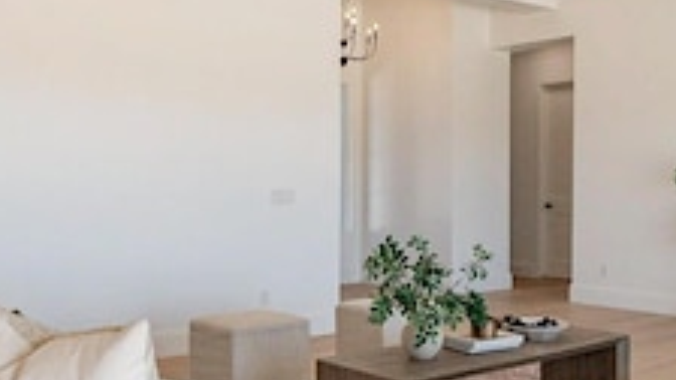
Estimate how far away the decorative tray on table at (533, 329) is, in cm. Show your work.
Edge pixels: (501, 326), (567, 327)
Physical size ≈ 29.2 cm
Apparent size = √((567 − 501)² + (327 − 326)²) = 66 px
Focal length ≈ 850 px
Depth = focal length × physical size ÷ apparent size = 850 × 29.2 ÷ 66 = 376.1 cm
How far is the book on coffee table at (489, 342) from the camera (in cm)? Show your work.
Edge pixels: (444, 345), (523, 342)
Physical size ≈ 32.9 cm
Apparent size = √((523 − 444)² + (345 − 342)²) = 79 px
Depth = focal length × physical size ÷ apparent size = 850 × 32.9 ÷ 79 = 354.0 cm
